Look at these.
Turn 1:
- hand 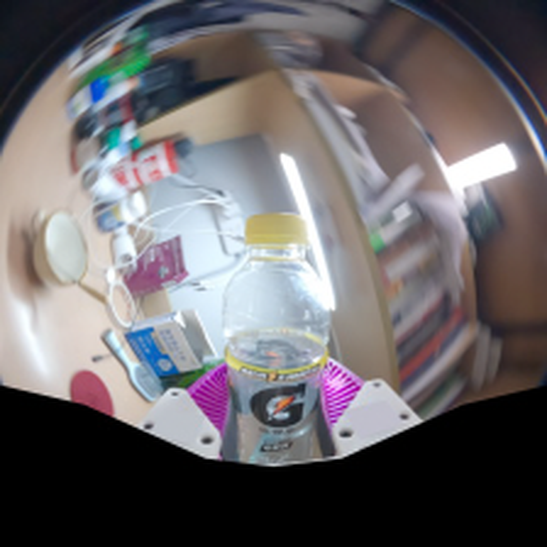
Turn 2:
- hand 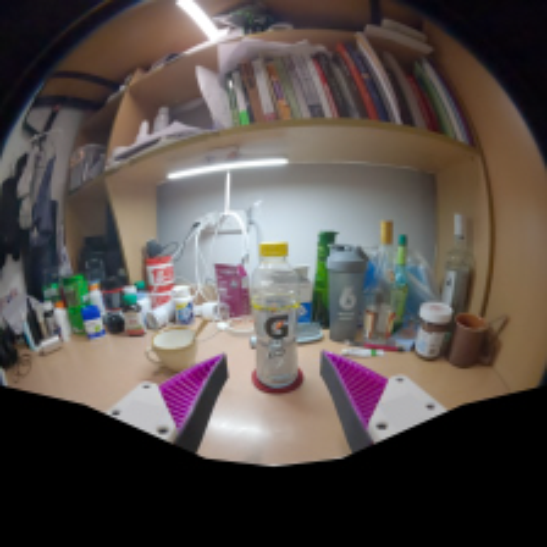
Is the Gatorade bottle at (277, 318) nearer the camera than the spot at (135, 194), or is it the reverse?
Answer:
the Gatorade bottle at (277, 318)
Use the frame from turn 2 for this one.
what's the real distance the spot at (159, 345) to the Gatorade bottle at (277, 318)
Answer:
approx. 25 centimeters
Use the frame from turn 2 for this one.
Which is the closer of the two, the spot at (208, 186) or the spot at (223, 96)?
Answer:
the spot at (223, 96)
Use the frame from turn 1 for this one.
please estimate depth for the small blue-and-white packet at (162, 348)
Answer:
approx. 36 centimeters
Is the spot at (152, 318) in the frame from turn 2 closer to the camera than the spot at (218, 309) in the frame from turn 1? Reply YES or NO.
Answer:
YES
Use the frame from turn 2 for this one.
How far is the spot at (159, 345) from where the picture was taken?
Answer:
approx. 35 centimeters
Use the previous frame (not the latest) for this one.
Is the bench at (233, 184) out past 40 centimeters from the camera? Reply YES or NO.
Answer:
YES
